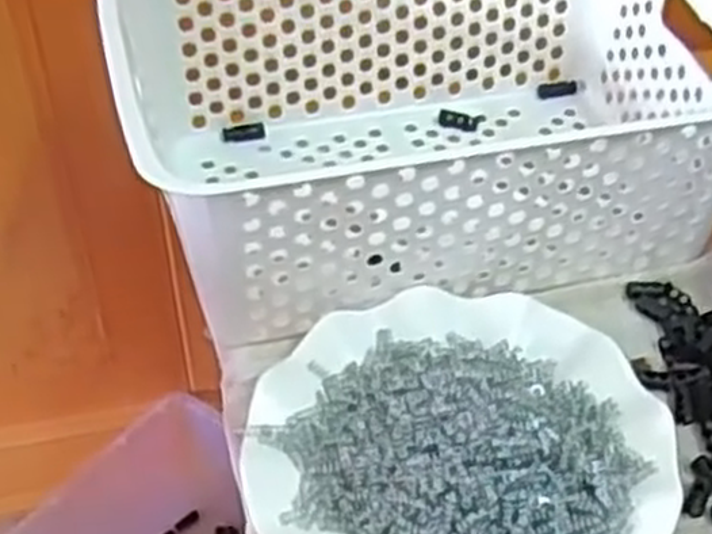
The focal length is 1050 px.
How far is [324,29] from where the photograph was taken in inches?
24.30

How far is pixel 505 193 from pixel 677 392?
0.417ft

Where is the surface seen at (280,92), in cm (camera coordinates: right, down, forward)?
(-4.3, -10.1, 63.4)

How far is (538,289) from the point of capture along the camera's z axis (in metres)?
0.537

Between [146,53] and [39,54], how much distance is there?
0.437 ft

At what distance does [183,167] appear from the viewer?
61.8 centimetres

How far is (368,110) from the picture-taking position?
651 millimetres

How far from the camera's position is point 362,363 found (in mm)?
491

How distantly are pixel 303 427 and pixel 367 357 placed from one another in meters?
0.051

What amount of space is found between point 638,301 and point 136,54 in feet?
0.998

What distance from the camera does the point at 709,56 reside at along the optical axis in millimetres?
554

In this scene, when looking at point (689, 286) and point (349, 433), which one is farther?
point (689, 286)

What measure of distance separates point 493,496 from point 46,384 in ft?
1.953

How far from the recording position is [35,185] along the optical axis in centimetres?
76.9

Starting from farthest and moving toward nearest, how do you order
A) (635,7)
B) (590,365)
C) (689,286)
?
(635,7), (689,286), (590,365)

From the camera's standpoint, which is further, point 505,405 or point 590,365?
point 590,365

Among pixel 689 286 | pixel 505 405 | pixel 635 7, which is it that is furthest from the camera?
pixel 635 7

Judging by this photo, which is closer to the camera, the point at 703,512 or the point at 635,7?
the point at 703,512

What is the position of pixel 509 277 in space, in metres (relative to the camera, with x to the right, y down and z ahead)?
(0.077, 0.005, 0.527)

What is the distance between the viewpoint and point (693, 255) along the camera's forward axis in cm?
54.7

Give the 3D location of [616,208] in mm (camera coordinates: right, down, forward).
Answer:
(127, -29, 508)

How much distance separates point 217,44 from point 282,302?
0.181 m

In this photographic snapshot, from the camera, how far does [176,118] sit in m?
0.626
